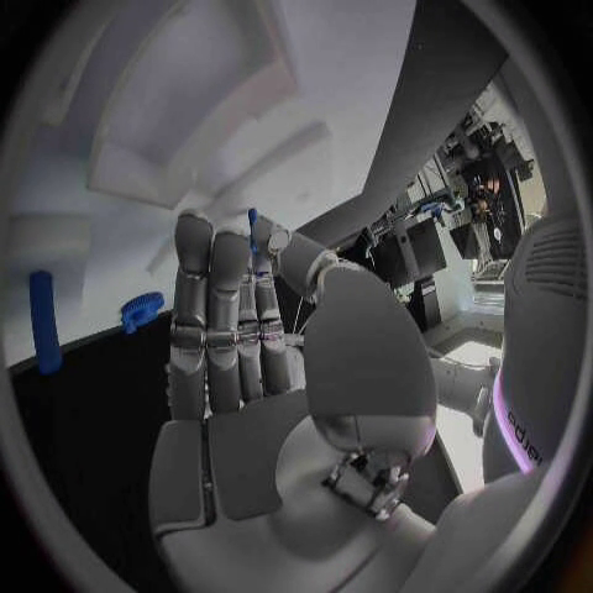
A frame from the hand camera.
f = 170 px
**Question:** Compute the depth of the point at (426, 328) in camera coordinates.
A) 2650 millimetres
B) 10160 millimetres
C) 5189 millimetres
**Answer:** A)

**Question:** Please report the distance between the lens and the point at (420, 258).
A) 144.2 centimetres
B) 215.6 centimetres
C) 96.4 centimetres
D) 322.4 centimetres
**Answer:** C)

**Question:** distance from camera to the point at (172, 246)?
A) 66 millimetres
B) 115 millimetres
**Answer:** B)

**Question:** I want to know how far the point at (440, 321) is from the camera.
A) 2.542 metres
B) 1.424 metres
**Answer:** A)

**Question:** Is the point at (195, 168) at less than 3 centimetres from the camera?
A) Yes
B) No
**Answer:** B)

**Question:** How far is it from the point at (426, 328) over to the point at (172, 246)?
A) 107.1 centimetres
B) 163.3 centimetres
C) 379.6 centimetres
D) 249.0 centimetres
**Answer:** C)

